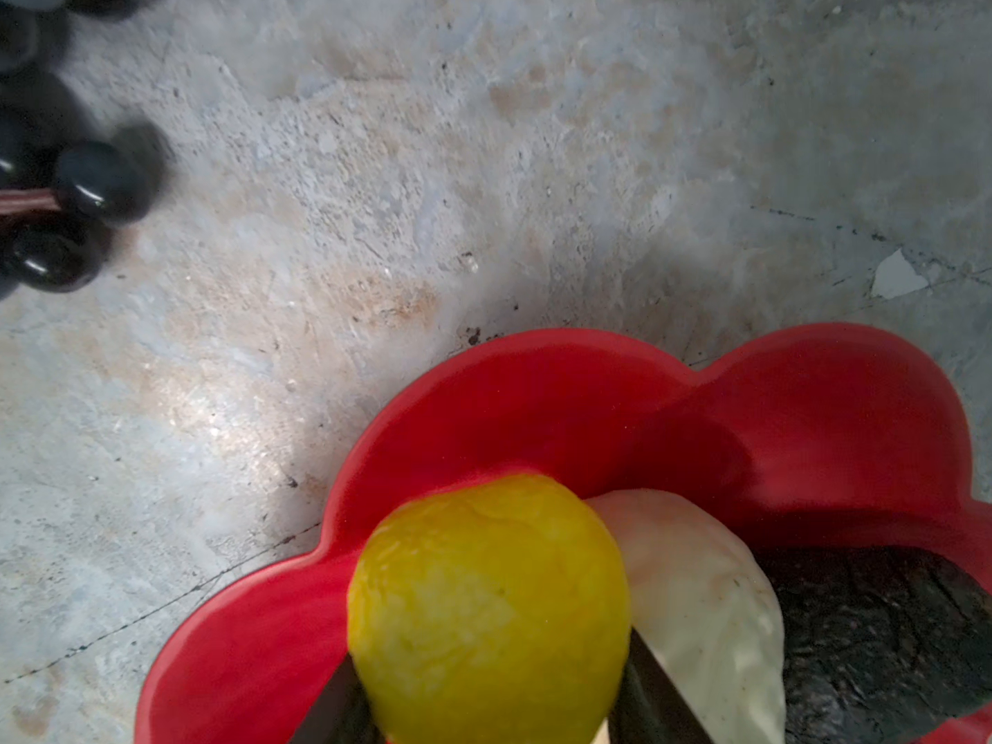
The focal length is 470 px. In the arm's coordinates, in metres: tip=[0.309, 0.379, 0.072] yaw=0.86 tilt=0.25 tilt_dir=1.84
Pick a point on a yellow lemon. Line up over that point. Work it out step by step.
Yellow lemon: pixel (488, 590)
Spot straight below the gripper: (492, 651)
Error right in the image ≈ -0.003 m
Error up in the image ≈ 0.030 m
Image right, in the arm's axes = (cos(yaw), sin(yaw)) = (cos(0.86), sin(0.86)) = (0.652, 0.758)
Image up, in the arm's axes = (-sin(yaw), cos(yaw)) = (-0.758, 0.652)
Move = error right × image right + error up × image up = -0.003 × (0.652, 0.758) + 0.030 × (-0.758, 0.652) = (-0.025, 0.017) m
Target = tip + move = (0.309, 0.379) + (-0.025, 0.017) = (0.284, 0.396) m
Length of the move = √((-0.025)² + 0.017²) = 0.030 m
Lined up before moving (within 0.02 m)? 0.030 ≥ 0.02, so no
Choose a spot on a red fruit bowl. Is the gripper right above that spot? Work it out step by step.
Red fruit bowl: pixel (811, 438)
Spot straight below the gripper: (492, 651)
Error right in the image ≈ 0.091 m
Error up in the image ≈ 0.029 m
Image right, in the arm's axes = (cos(yaw), sin(yaw)) = (cos(0.86), sin(0.86)) = (0.652, 0.758)
Image up, in the arm's axes = (-sin(yaw), cos(yaw)) = (-0.758, 0.652)
Move = error right × image right + error up × image up = 0.091 × (0.652, 0.758) + 0.029 × (-0.758, 0.652) = (0.037, 0.088) m
Target = tip + move = (0.309, 0.379) + (0.037, 0.088) = (0.346, 0.467) m
Length of the move = √(0.037² + 0.088²) = 0.095 m
Lined up (within 0.02 m)? 0.095 ≥ 0.02, so no
